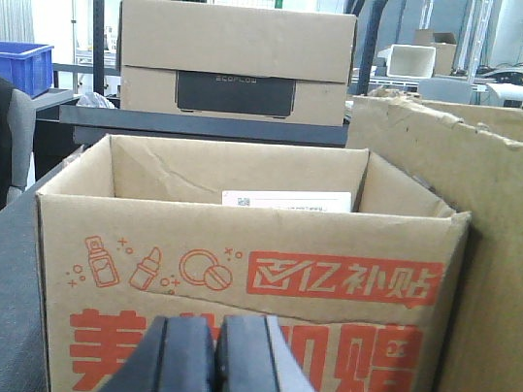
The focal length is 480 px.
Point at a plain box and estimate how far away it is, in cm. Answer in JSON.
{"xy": [479, 252], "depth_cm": 21.8}
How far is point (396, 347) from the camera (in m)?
0.23
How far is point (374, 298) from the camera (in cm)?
22.6
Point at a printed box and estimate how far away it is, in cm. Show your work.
Position in the image: (246, 292)
Edge pixels: (41, 266), (448, 317)
Span in the image = √((448 - 41)² + (317 - 266)²) = 410 px
Real span ≈ 19.6 cm
Distance = focal length × real span / span in the image = 480 × 19.6 / 410 = 22.9 cm
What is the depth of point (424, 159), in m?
0.28
